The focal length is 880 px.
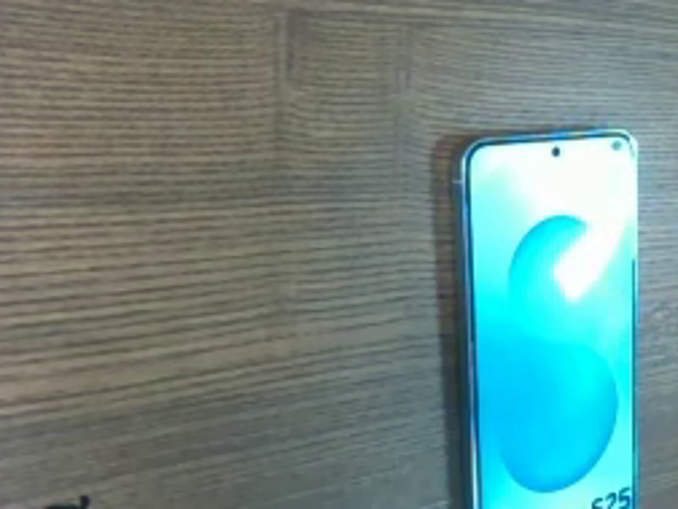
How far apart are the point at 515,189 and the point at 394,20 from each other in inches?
2.44

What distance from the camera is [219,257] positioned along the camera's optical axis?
0.779 ft

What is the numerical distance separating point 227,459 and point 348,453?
0.118ft

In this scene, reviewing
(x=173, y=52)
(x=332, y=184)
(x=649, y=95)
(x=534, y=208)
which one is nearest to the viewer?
(x=173, y=52)

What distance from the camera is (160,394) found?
235 mm

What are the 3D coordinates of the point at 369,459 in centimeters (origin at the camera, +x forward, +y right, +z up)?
(26.4, 1.0, -6.1)

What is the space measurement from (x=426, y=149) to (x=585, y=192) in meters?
0.057

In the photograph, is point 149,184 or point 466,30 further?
point 466,30

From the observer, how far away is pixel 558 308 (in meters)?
0.278

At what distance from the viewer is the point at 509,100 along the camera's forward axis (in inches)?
10.63

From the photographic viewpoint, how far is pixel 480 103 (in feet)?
0.872

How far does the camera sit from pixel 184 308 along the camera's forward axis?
0.235m

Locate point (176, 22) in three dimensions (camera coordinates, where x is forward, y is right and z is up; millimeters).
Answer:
(226, -38, 57)

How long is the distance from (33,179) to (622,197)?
0.175m

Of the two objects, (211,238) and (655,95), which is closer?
(211,238)

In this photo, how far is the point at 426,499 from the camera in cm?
27.5

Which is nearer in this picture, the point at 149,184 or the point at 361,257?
the point at 149,184

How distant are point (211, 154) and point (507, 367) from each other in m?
0.111

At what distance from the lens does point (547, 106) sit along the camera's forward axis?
0.907ft

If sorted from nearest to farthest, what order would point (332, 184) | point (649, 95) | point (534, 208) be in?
point (332, 184)
point (534, 208)
point (649, 95)

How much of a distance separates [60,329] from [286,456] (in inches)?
2.74

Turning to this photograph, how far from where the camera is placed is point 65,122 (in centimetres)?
21.8

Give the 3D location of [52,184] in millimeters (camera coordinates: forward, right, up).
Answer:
(218, -64, 16)
